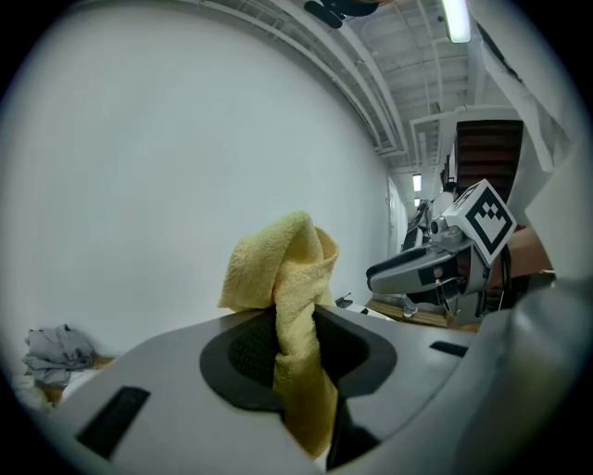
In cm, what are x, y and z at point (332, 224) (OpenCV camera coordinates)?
(26.2, -9.0, 100.5)

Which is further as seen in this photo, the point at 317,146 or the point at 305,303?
the point at 317,146

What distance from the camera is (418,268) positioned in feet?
0.368

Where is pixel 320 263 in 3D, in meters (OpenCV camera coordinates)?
(0.018, 0.019, 0.103)

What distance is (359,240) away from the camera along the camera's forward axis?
1.374m

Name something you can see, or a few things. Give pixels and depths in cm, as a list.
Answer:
- cloth (283, 278): 9.5 cm

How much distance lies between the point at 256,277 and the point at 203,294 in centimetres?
51.8

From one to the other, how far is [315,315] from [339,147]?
1355 mm

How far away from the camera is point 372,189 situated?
66.10 inches

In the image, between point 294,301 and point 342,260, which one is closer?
point 294,301

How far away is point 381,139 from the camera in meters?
1.768

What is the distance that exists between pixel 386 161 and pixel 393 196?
0.762 meters

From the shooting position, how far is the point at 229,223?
0.511 meters

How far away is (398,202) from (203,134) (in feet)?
13.645

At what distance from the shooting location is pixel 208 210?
453mm

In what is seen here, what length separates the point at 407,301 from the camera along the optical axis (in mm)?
1277

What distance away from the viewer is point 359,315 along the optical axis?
8.0 cm
